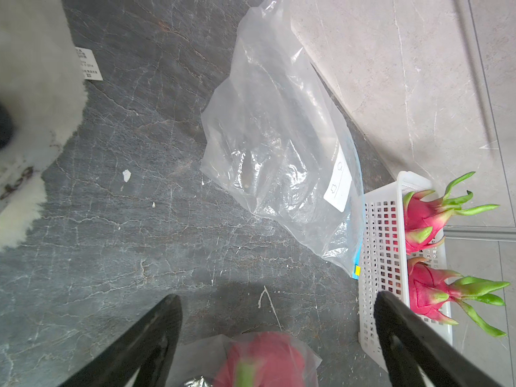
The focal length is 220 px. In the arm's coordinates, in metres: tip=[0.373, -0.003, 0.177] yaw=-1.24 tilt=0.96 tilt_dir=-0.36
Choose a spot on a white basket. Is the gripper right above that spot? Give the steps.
White basket: at (383, 273)
Where the gripper would land: (167, 267)
Gap right in the picture: about 0.342 m
Gap up in the picture: about -0.033 m
Picture right, in the arm's axes = (cos(yaw), sin(yaw)) = (cos(-1.24), sin(-1.24)) = (0.325, -0.946)
Picture up, in the arm's axes = (-sin(yaw), cos(yaw)) = (0.946, 0.325)
Move = gap right * picture right + gap up * picture up = 0.342 * (0.325, -0.946) + (-0.033) * (0.946, 0.325) = (0.080, -0.334) m
Target = tip + move = (0.373, -0.003) + (0.080, -0.334) = (0.453, -0.337) m
Length of the move = sqrt(0.080^2 + (-0.334)^2) = 0.343 m
Lined up (within 0.02 m)? 0.343 >= 0.02, so no
